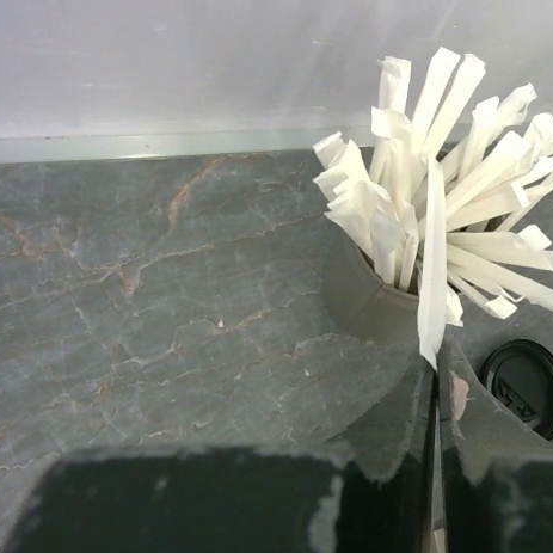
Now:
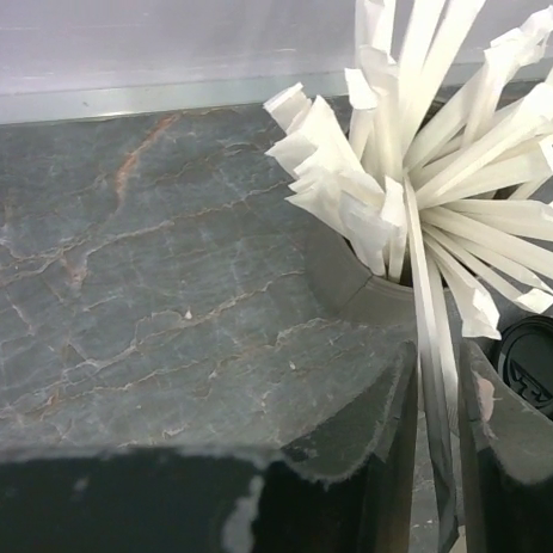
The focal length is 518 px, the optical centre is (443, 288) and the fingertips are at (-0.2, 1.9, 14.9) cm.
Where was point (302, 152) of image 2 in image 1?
[339, 180]
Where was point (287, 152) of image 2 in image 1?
[327, 180]
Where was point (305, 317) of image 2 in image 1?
[320, 331]
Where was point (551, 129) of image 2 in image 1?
[520, 174]
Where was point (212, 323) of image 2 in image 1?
[240, 332]
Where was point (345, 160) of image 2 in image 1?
[372, 187]
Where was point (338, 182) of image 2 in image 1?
[366, 202]
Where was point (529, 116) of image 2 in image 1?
[500, 162]
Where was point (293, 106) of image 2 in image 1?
[333, 148]
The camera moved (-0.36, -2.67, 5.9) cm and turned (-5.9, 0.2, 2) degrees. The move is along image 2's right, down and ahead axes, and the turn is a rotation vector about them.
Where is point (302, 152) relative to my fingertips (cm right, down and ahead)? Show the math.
In image 1: (339, 180)
Lens distortion: small
Corrected for the turn = (339, 180) rotated by (5.9, -0.2, -2) degrees = (330, 127)
Disparity in x = 330 − 302 = 28 px
Pixels from centre = 330 − 443 = -113 px
Depth = (focal length × move right − pixels from centre × move ahead) ÷ disparity = (518 × (-0.36) − (-113) × 5.9) ÷ 28 = (-186.48 − (-666.7)) ÷ 28 = 480.22 ÷ 28 = 17.2 cm
Right of the camera = (x − centre x) × depth ÷ focal length = (302 − 443) × 17.2 ÷ 518 = -4.7 cm
Down from the camera = (y − centre y) × depth ÷ focal length = (152 − 288) × 17.2 ÷ 518 = -4.5 cm
Offset = (right, down, depth) − fingertips = (-4.7, -4.5, 17.2) − (-0.2, 1.9, 14.9) = (-4.5, -6.4, 2.3) cm
Between the fingers? no
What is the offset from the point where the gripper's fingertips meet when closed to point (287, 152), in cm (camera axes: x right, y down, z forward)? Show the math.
In image 1: (327, 180)
Lens distortion: small
Corrected for the turn = (327, 180) rotated by (5.9, -0.2, -2) degrees = (317, 127)
Disparity in x = 317 − 287 = 30 px
Pixels from centre = 317 − 443 = -126 px
Depth = (focal length × move right − pixels from centre × move ahead) ÷ disparity = (518 × (-0.36) − (-126) × 5.9) ÷ 30 = (-186.48 − (-743.4)) ÷ 30 = 556.92 ÷ 30 = 18.6 cm
Right of the camera = (x − centre x) × depth ÷ focal length = (287 − 443) × 18.6 ÷ 518 = -5.6 cm
Down from the camera = (y − centre y) × depth ÷ focal length = (152 − 288) × 18.6 ÷ 518 = -4.9 cm
Offset = (right, down, depth) − fingertips = (-5.6, -4.9, 18.6) − (-0.2, 1.9, 14.9) = (-5.4, -6.8, 3.7) cm
Between the fingers? no
